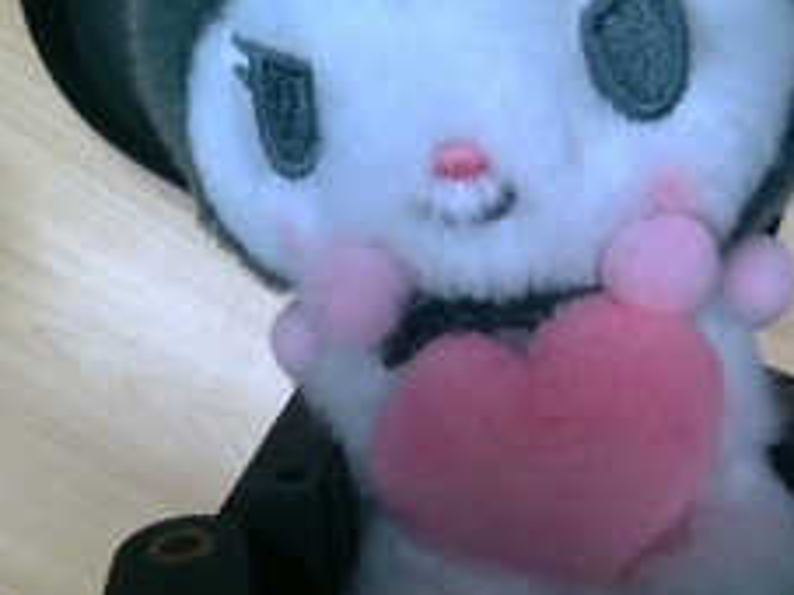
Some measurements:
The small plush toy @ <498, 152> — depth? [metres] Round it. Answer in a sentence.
In camera coordinates, the small plush toy @ <498, 152> has a depth of 0.06 metres.
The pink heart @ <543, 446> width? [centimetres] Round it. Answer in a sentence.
From the image, the width of the pink heart @ <543, 446> is estimated at 3 centimetres.
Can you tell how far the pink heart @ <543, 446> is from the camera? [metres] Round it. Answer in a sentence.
Seen from the camera, the pink heart @ <543, 446> lies at a depth of 0.06 metres.
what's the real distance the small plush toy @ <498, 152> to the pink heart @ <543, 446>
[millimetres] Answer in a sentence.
Between the small plush toy @ <498, 152> and the pink heart @ <543, 446>, the distance is 24 millimetres.
